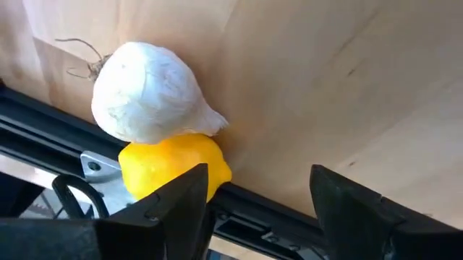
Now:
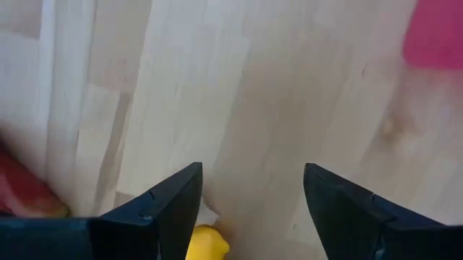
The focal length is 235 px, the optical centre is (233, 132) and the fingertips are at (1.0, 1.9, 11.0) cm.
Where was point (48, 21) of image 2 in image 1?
out of view
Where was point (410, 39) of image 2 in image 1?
out of view
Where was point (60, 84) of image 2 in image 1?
out of view
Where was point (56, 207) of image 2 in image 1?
out of view
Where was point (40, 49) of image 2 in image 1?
out of view
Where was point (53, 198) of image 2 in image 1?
out of view
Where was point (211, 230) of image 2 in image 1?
[208, 143]
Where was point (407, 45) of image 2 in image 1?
out of view
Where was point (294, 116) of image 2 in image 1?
out of view
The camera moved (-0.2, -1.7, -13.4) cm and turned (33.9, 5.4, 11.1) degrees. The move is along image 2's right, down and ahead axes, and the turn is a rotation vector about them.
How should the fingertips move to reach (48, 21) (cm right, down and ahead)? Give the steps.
In image 1: out of view, so can't triangulate
Depth: about 21.1 cm
Right of the camera: about -16.8 cm
Down from the camera: about -10.1 cm
From the fingertips = (right, down, depth) - fingertips = (-16.8, -10.1, 21.1) - (1.0, 1.9, 11.0) = (-17.8, -12.0, 10.1) cm
If I closed now, would that point be between the fingertips? no
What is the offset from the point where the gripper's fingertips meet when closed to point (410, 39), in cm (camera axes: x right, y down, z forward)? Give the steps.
In image 1: out of view, so can't triangulate
Depth: about 20.8 cm
Right of the camera: about 15.9 cm
Down from the camera: about -8.4 cm
From the fingertips = (right, down, depth) - fingertips = (15.9, -8.4, 20.8) - (1.0, 1.9, 11.0) = (14.9, -10.3, 9.8) cm
If I closed now, would that point be between the fingertips? no
